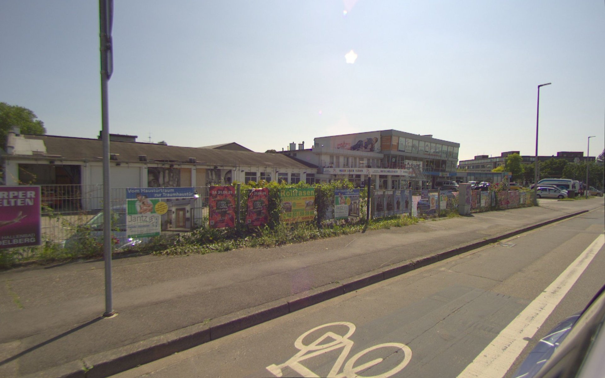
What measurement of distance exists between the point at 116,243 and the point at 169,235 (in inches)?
45.0

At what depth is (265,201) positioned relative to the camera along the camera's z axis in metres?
7.30

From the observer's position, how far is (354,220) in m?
9.33

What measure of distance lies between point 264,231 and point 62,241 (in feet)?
11.4

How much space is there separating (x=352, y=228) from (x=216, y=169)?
2111cm

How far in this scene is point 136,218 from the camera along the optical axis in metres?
5.43

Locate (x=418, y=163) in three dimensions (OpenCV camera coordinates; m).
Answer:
(23.18, -4.10, 60.15)

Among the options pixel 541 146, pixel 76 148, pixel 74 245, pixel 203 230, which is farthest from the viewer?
pixel 76 148

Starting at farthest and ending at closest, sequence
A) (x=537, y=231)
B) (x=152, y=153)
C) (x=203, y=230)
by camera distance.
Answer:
(x=152, y=153)
(x=537, y=231)
(x=203, y=230)

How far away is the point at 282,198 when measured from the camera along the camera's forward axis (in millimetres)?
7588

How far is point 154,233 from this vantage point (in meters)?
5.63

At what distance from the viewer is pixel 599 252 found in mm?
7438

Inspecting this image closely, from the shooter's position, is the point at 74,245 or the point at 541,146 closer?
the point at 74,245

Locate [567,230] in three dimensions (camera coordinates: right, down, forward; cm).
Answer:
(977, 158, 1135)

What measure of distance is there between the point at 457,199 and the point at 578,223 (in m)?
5.05

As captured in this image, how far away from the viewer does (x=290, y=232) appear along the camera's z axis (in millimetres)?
6903

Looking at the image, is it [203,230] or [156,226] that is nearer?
[156,226]

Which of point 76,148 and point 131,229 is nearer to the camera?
point 131,229

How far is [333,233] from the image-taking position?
25.1 feet

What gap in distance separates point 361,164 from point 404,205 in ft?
141

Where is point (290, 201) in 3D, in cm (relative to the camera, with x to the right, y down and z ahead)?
(-19, 39, 772)

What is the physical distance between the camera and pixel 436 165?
73178 mm

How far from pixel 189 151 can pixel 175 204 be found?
3471 cm
